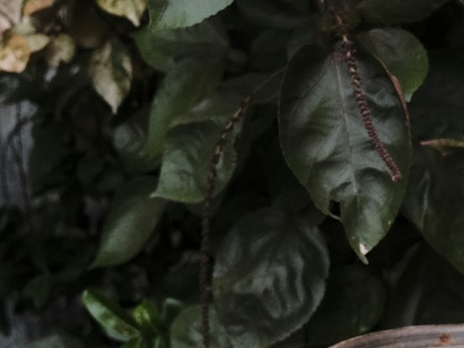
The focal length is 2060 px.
### Sanity check: how long is the glossy leaf @ (x=344, y=140) really?
0.13m

### check: width of the glossy leaf @ (x=344, y=140) < 0.04m?
no

### From where this photo was taken, how far away is the glossy leaf @ (x=344, y=140)?
1.25m

